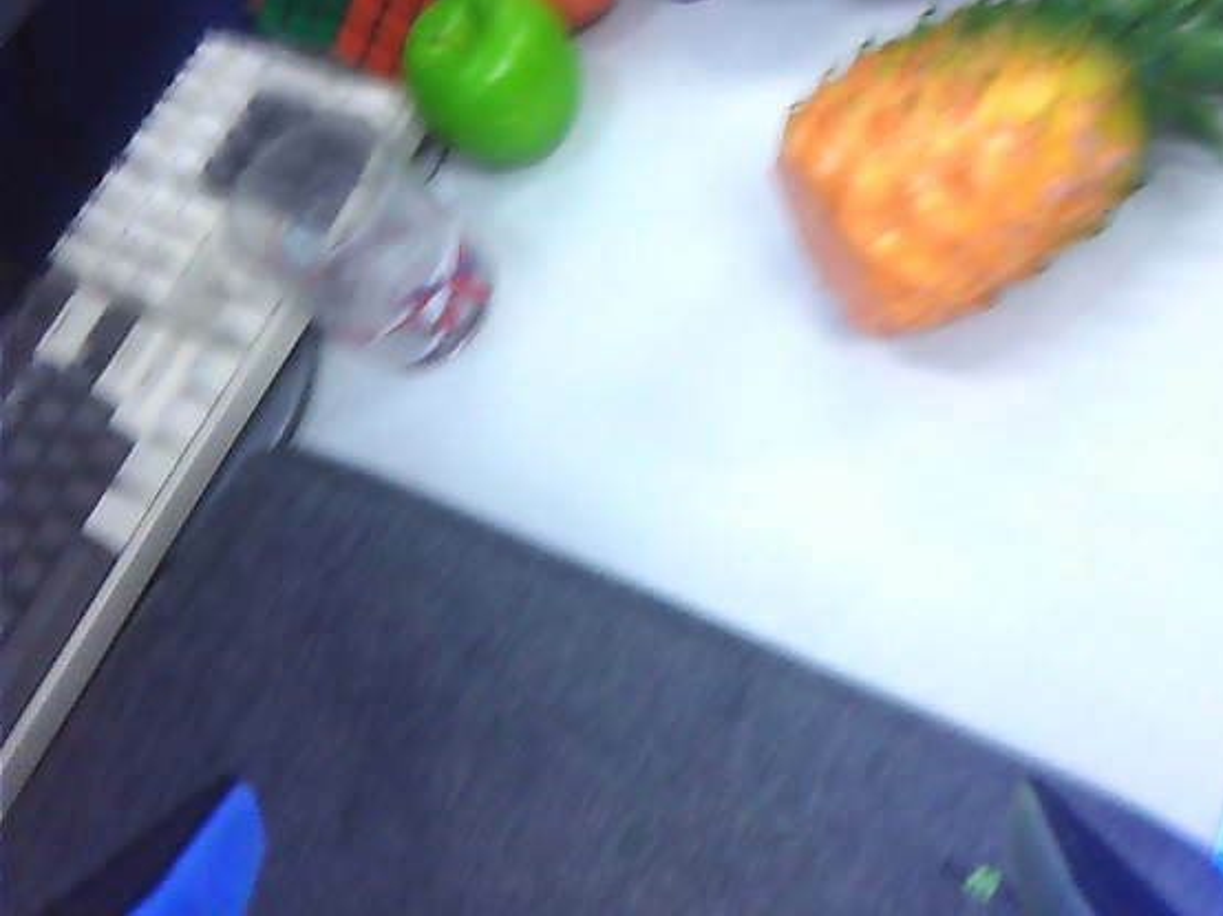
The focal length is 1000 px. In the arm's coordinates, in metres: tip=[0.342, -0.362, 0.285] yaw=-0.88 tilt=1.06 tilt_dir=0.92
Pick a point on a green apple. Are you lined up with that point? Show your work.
Green apple: at (491, 67)
Where the gripper would land if lowered vertically: (1003, 913)
Gap right in the picture ≈ -0.174 m
Gap up in the picture ≈ 0.328 m
Picture right, in the arm's axes = (cos(yaw), sin(yaw)) = (cos(-0.88), sin(-0.88)) = (0.637, -0.771)
Picture up, in the arm's axes = (-sin(yaw), cos(yaw)) = (0.771, 0.637)
Move = gap right × picture right + gap up × picture up = -0.174 × (0.637, -0.771) + 0.328 × (0.771, 0.637) = (0.142, 0.343) m
Target = tip + move = (0.342, -0.362) + (0.142, 0.343) = (0.484, -0.019) m
Distance to move = √(0.142² + 0.343²) = 0.371 m
Lined up (within 0.02 m)? 0.371 ≥ 0.02, so no
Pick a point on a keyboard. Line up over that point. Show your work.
Keyboard: at (111, 411)
Where the gripper would land if lowered vertically: (1003, 913)
Gap right in the picture ≈ -0.352 m
Gap up in the picture ≈ 0.190 m
Picture right, in the arm's axes = (cos(yaw), sin(yaw)) = (cos(-0.88), sin(-0.88)) = (0.637, -0.771)
Picture up, in the arm's axes = (-sin(yaw), cos(yaw)) = (0.771, 0.637)
Move = gap right × picture right + gap up × picture up = -0.352 × (0.637, -0.771) + 0.190 × (0.771, 0.637) = (-0.078, 0.392) m
Target = tip + move = (0.342, -0.362) + (-0.078, 0.392) = (0.264, 0.030) m
Distance to move = √((-0.078)² + 0.392²) = 0.400 m
Lined up before the move (within 0.02 m)? 0.400 ≥ 0.02, so no
